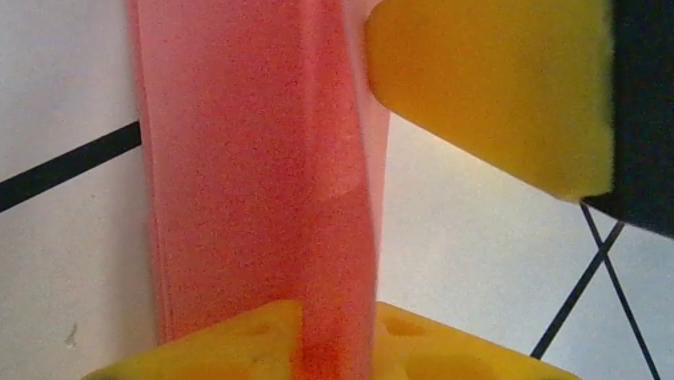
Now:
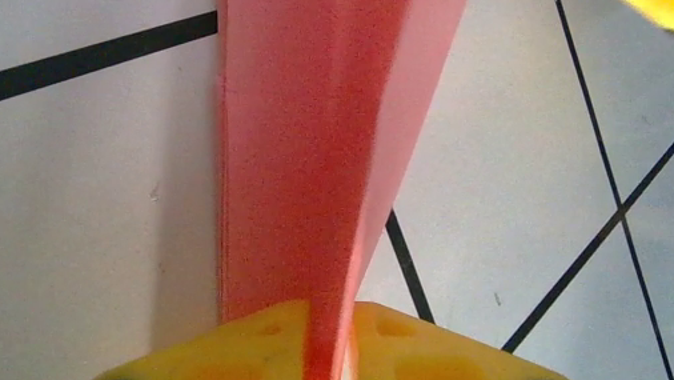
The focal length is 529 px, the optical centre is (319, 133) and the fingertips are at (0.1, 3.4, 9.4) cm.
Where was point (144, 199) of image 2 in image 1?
[60, 345]
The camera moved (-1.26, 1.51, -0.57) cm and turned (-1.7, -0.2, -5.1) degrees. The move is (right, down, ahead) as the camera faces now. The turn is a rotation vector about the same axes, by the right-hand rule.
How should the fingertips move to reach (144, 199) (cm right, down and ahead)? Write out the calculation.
Same point in image 1: (60, 345)
Lens distortion: small
Without the rotation = (60, 345) rotated by (1.7, 0.2, 5.1) degrees = (48, 303)
Parallax in y = 303 - 199 = 104 px
Pixels from centre = 303 - 133 = 170 px
Depth = (focal length * move down - pixels from centre * move ahead) / parallax = (529 * 1.51 - 170 * (-0.57)) / 104 = (798.79 - (-96.9)) / 104 = 895.69 / 104 = 8.6 cm
Right of the camera = (x - centre x) * depth / focal length = (144 - 319) * 8.6 / 529 = -2.8 cm
Down from the camera = (y - centre y) * depth / focal length = (199 - 133) * 8.6 / 529 = 1.1 cm
From the fingertips = (right, down, depth) - fingertips = (-2.8, 1.1, 8.6) - (0.1, 3.4, 9.4) = (-2.9, -2.3, -0.8) cm
Between the fingers? no
